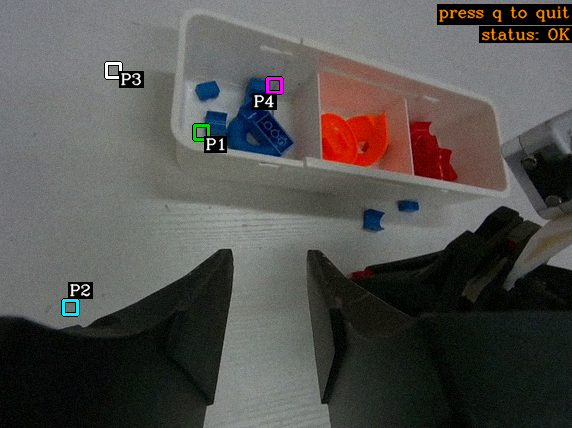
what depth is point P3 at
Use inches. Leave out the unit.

9.9

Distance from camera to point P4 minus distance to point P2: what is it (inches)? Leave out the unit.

3.1

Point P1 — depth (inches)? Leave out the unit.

10.4

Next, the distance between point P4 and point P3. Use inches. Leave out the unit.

4.8

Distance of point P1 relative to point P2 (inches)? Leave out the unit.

5.8

